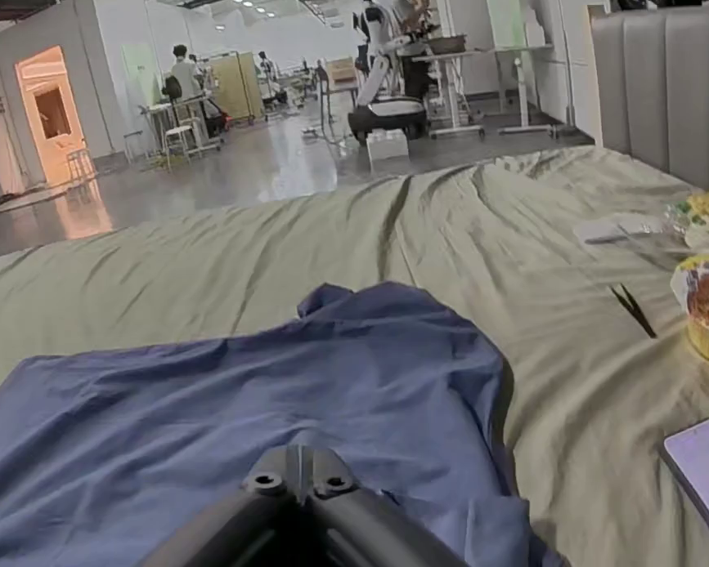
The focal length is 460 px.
What's the depth of point (151, 163) in this frame?
A: 5.72 meters
B: 11.65 meters
A
I need the actual distance from point (568, 41) to point (626, 471), not the on-screen one.
A: 1.63 meters
B: 15.74 meters
C: 3.47 meters
D: 7.39 meters
C
How far is it from point (442, 1) over to point (75, 43)?
A: 5.48 meters
B: 9.82 meters
A
As seen in the photo, which lies farther from the camera: point (442, 1) or point (622, 157)?
A: point (622, 157)
B: point (442, 1)
B
How far does point (117, 350) lie from the point of view of this shot?
A: 0.30 meters
B: 0.60 meters
B
Which lies at the greater depth: point (568, 41) or point (626, 471)?
A: point (626, 471)
B: point (568, 41)
B
